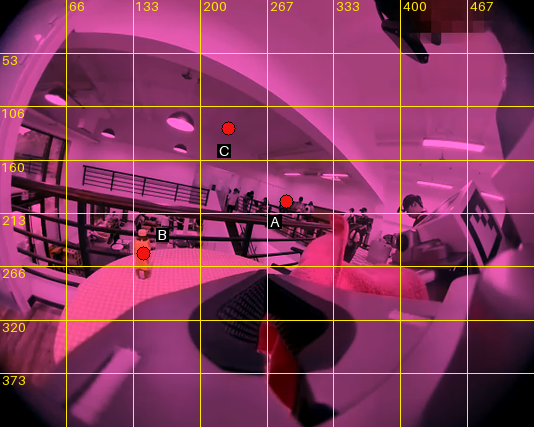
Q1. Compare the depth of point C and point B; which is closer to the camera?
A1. Point B

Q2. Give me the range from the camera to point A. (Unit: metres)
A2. About 9.0 m

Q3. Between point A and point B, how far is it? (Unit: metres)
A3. About 8.7 m

